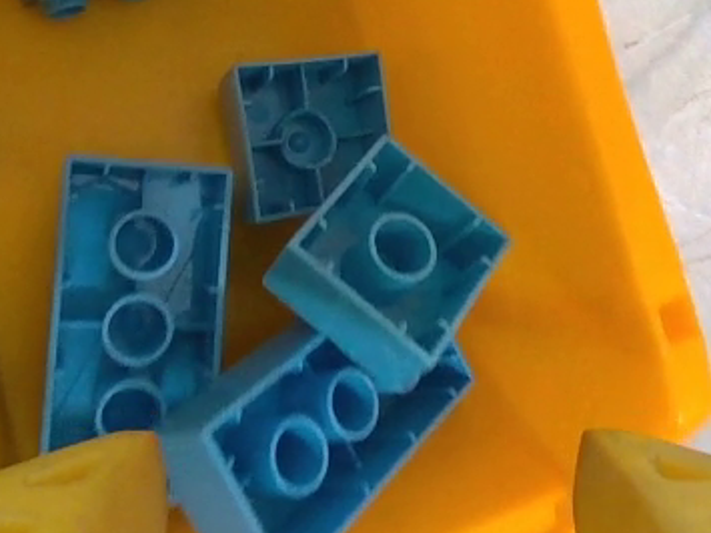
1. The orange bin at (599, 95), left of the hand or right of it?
Easy: right.
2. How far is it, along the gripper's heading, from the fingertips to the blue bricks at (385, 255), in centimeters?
Approx. 5.9 centimeters.
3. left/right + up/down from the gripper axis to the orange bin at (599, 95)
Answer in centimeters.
Shift 3.7 centimeters right and 3.0 centimeters up.
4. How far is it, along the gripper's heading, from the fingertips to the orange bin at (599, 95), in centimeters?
Estimated 4.9 centimeters.
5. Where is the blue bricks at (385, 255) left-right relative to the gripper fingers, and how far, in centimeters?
Just about 0.4 centimeters right.
